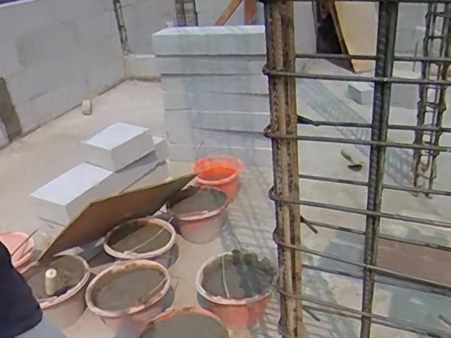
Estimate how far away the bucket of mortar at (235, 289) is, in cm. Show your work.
Edge pixels: (195, 280), (275, 280)
Real span ≈ 25.8 cm
Span in pixels = 275 - 195 = 80 px
Focal length ≈ 450 px
Distance = focal length * real span / span in pixels = 450 * 25.8 / 80 = 145.1 cm
